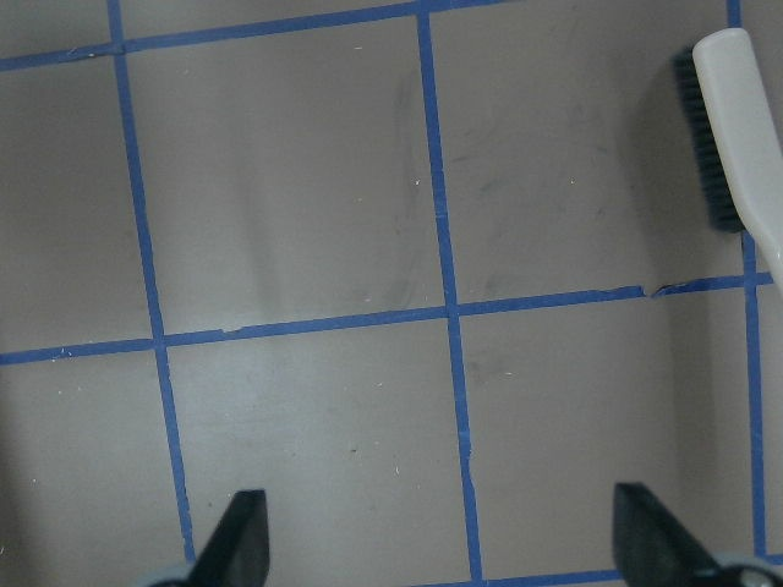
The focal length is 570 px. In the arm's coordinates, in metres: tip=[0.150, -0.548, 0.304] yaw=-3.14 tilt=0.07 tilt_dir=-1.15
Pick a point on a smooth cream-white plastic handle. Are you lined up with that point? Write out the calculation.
Smooth cream-white plastic handle: at (729, 78)
Where the gripper would land: (423, 352)
Offset right in the image ≈ 0.214 m
Offset up in the image ≈ 0.196 m
Image right, in the arm's axes = (cos(yaw), sin(yaw)) = (cos(-3.14), sin(-3.14)) = (-1.000, -0.002)
Image up, in the arm's axes = (-sin(yaw), cos(yaw)) = (0.002, -1.000)
Move = offset right * image right + offset up * image up = 0.214 * (-1.000, -0.002) + 0.196 * (0.002, -1.000) = (-0.214, -0.196) m
Goal = tip + move = (0.150, -0.548) + (-0.214, -0.196) = (-0.064, -0.744) m
Distance to move = sqrt((-0.214)^2 + (-0.196)^2) = 0.290 m
Lined up (within 0.02 m)? 0.290 >= 0.02, so no
